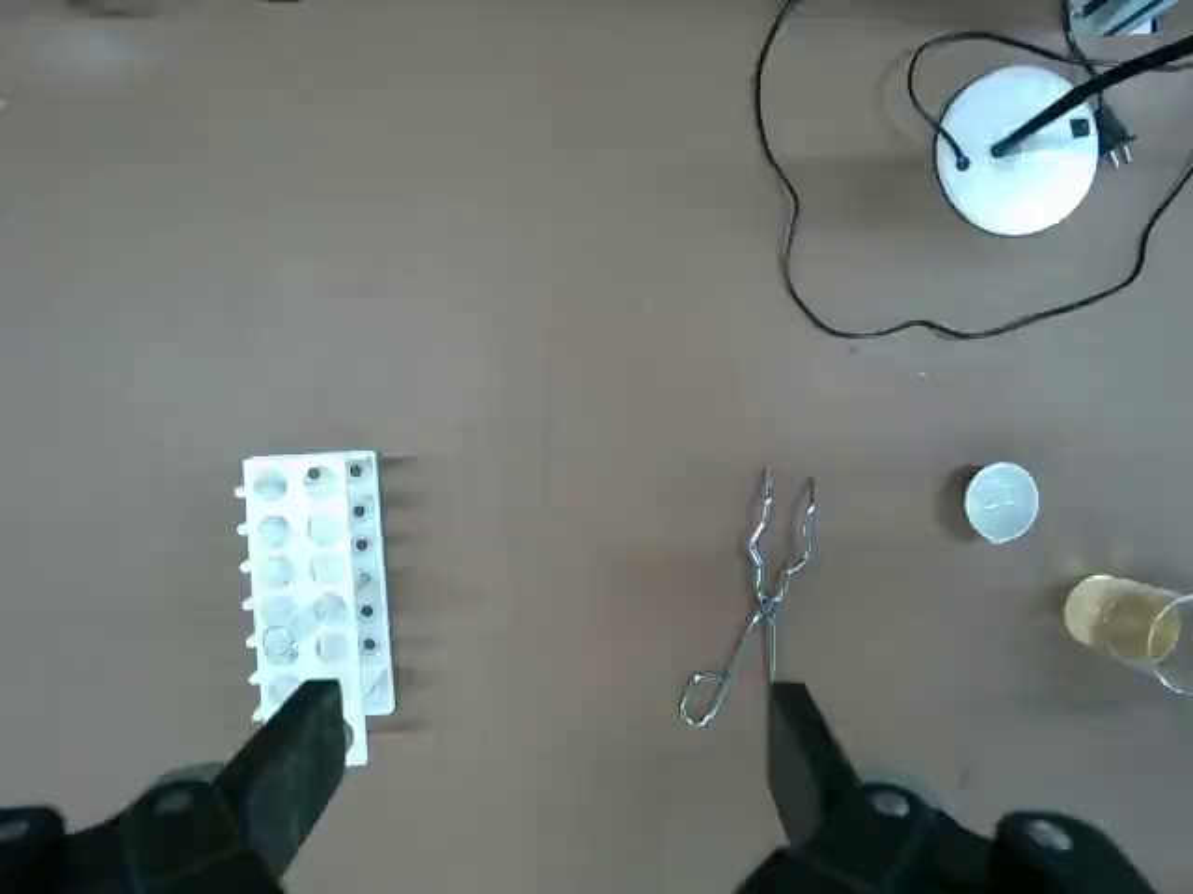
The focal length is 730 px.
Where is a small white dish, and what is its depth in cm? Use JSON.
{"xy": [1000, 494], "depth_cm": 61.2}
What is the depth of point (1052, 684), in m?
0.647
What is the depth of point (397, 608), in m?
0.603
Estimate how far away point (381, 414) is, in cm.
59.3
